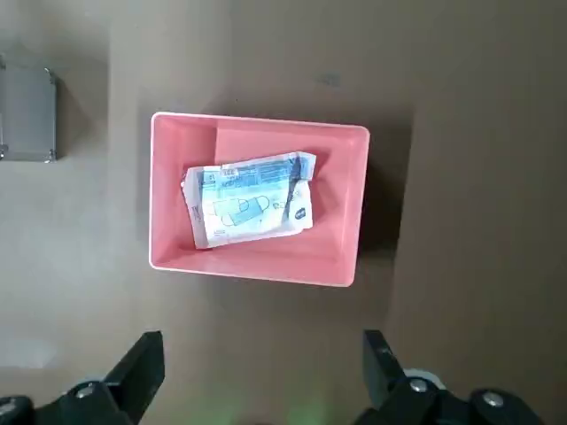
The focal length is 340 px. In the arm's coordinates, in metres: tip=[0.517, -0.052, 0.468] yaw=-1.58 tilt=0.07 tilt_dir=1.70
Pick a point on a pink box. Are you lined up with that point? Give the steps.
Pink box: at (256, 266)
Spot straight below the gripper: (297, 214)
Error right in the image ≈ -0.067 m
Error up in the image ≈ -0.082 m
Image right, in the arm's axes = (cos(yaw), sin(yaw)) = (cos(-1.58), sin(-1.58)) = (-0.009, -1.000)
Image up, in the arm's axes = (-sin(yaw), cos(yaw)) = (1.000, -0.009)
Move = error right * image right + error up * image up = -0.067 * (-0.009, -1.000) + (-0.082) * (1.000, -0.009) = (-0.081, 0.068) m
Target = tip + move = (0.517, -0.052) + (-0.081, 0.068) = (0.436, 0.016) m
Length of the move = sqrt((-0.081)^2 + 0.068^2) = 0.106 m
Lined up (within 0.02 m)? 0.106 >= 0.02, so no
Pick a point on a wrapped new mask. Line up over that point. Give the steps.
Wrapped new mask: at (249, 200)
Spot straight below the gripper: (297, 214)
Error right in the image ≈ -0.082 m
Error up in the image ≈ 0.023 m
Image right, in the arm's axes = (cos(yaw), sin(yaw)) = (cos(-1.58), sin(-1.58)) = (-0.009, -1.000)
Image up, in the arm's axes = (-sin(yaw), cos(yaw)) = (1.000, -0.009)
Move = error right * image right + error up * image up = -0.082 * (-0.009, -1.000) + 0.023 * (1.000, -0.009) = (0.024, 0.082) m
Target = tip + move = (0.517, -0.052) + (0.024, 0.082) = (0.541, 0.030) m
Length of the move = sqrt(0.024^2 + 0.082^2) = 0.085 m
Lined up already (within 0.02 m)? 0.085 >= 0.02, so no
